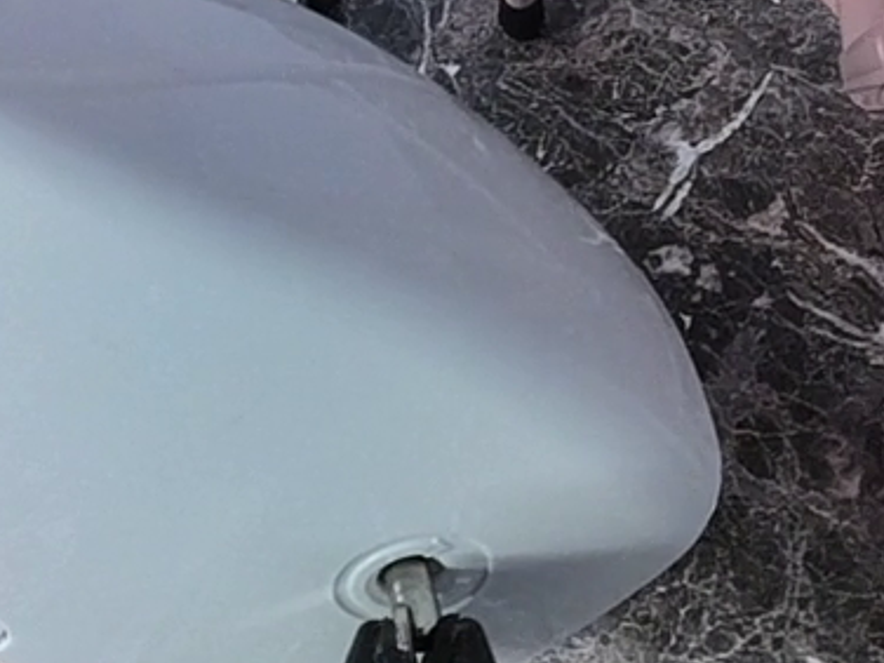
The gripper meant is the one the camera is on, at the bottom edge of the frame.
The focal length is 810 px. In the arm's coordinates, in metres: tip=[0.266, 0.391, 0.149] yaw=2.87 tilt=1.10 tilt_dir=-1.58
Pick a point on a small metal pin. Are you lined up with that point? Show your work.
Small metal pin: pixel (410, 584)
Spot straight below the gripper: (418, 653)
Gap right in the picture ≈ 0.003 m
Gap up in the picture ≈ 0.008 m
Picture right, in the arm's axes = (cos(yaw), sin(yaw)) = (cos(2.87), sin(2.87)) = (-0.963, 0.268)
Picture up, in the arm's axes = (-sin(yaw), cos(yaw)) = (-0.268, -0.963)
Move = gap right × picture right + gap up × picture up = 0.003 × (-0.963, 0.268) + 0.008 × (-0.268, -0.963) = (-0.005, -0.007) m
New position = tip + move = (0.266, 0.391) + (-0.005, -0.007) = (0.261, 0.384) m
Length of the move = √((-0.005)² + (-0.007)²) = 0.009 m
Lined up (within 0.02 m)? 0.009 < 0.02, so yes
